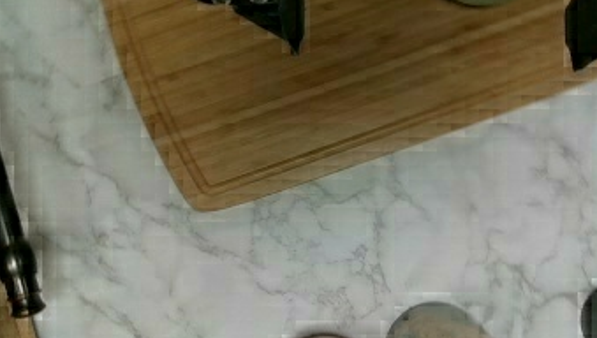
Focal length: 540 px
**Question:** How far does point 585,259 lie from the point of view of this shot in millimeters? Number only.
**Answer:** 483

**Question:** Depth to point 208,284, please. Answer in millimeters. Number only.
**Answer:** 501

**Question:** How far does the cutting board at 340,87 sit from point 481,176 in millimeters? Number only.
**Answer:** 152

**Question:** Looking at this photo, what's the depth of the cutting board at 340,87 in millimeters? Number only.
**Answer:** 481

